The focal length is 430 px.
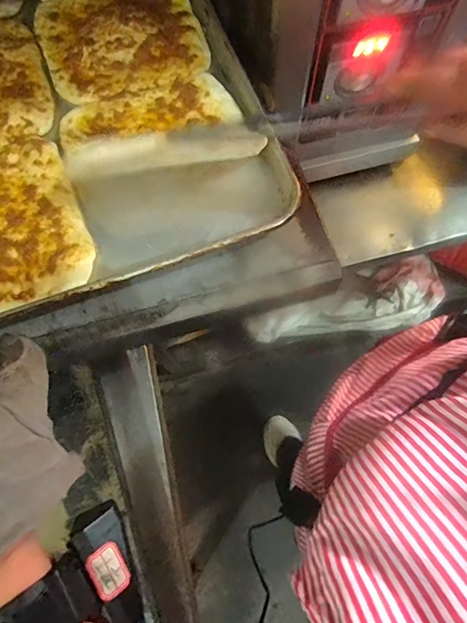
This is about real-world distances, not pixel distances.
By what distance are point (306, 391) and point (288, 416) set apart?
3.58 inches

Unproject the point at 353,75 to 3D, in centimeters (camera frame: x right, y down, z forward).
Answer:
(14.0, -27.5, 47.3)

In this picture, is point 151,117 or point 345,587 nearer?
point 345,587

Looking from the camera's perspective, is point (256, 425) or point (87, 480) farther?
point (256, 425)

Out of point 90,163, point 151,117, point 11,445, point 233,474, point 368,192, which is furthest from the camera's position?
point 233,474

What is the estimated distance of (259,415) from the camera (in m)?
1.334

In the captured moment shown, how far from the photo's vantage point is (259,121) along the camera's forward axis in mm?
423

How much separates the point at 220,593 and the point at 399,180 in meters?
1.102

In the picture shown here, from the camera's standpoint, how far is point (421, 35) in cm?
44.3

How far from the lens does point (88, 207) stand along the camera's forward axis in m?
0.447

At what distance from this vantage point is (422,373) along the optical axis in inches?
13.89

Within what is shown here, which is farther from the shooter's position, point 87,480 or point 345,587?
point 87,480

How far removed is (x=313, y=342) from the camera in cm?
132.7

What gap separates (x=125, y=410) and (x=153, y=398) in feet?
0.140

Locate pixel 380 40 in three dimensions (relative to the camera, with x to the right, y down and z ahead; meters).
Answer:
(0.158, -0.290, 0.431)

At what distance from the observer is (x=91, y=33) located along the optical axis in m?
0.448

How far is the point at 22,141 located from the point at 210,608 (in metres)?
1.191

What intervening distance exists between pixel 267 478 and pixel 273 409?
19.4 cm

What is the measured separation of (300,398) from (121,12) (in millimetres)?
1126

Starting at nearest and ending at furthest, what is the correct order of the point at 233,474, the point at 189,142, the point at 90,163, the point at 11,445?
the point at 11,445
the point at 90,163
the point at 189,142
the point at 233,474

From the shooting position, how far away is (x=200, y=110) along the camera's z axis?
1.440ft

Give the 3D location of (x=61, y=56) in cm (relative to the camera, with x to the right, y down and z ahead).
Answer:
(-19.6, -29.2, 45.8)

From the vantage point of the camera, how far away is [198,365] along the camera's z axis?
1.150 m
